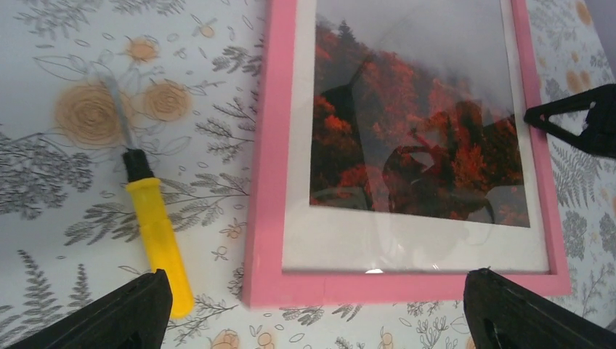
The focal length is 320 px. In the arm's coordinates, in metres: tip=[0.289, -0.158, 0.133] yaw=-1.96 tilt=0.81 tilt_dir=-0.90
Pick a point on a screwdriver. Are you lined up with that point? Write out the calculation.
Screwdriver: at (156, 239)
Spot straight below the gripper: (228, 270)
Error right in the picture ≈ -0.045 m
Error up in the picture ≈ 0.018 m
Picture right, in the arm's axes = (cos(yaw), sin(yaw)) = (cos(-1.96), sin(-1.96)) = (-0.379, -0.925)
Picture up, in the arm's axes = (-sin(yaw), cos(yaw)) = (0.925, -0.379)
Move = error right × picture right + error up × picture up = -0.045 × (-0.379, -0.925) + 0.018 × (0.925, -0.379) = (0.034, 0.035) m
Target = tip + move = (0.289, -0.158) + (0.034, 0.035) = (0.323, -0.123) m
Length of the move = √(0.034² + 0.035²) = 0.049 m
Lined up (within 0.02 m)? 0.049 ≥ 0.02, so no
